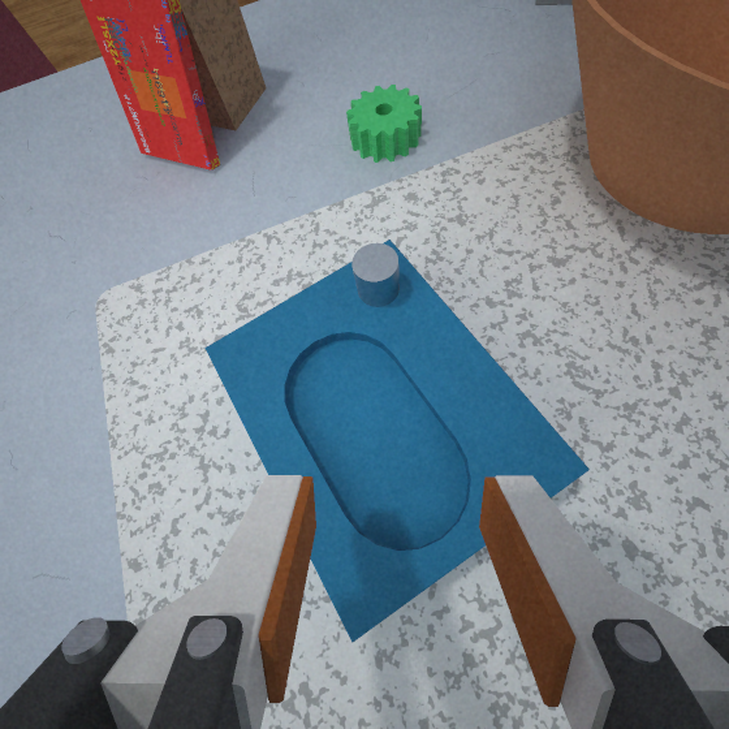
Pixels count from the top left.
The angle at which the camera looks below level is 67°.
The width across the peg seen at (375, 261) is 0.018 m.
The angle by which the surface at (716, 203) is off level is 63°.
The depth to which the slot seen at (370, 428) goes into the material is 0.007 m.
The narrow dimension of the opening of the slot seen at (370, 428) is 0.046 m.
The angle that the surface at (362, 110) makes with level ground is 0°.
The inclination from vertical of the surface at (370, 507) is 90°.
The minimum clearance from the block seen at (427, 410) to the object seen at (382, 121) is 0.089 m.
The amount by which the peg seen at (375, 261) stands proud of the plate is 0.018 m.
